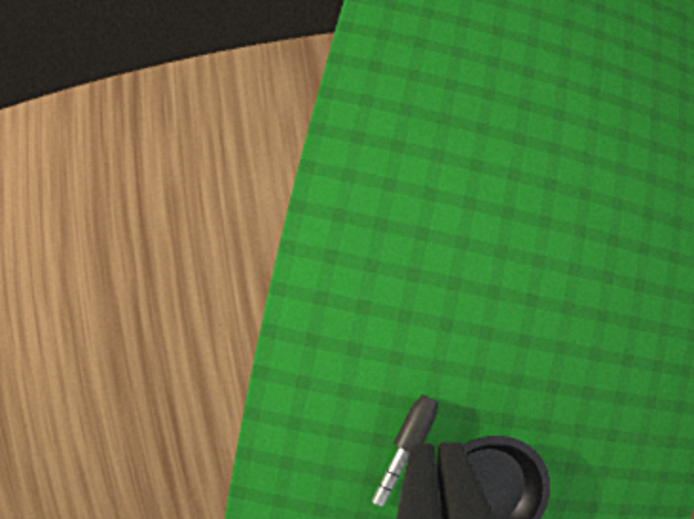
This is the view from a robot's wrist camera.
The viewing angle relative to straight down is 7 deg.
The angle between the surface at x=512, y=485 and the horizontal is 1 deg.
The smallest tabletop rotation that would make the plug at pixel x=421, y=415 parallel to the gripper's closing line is 62 deg.
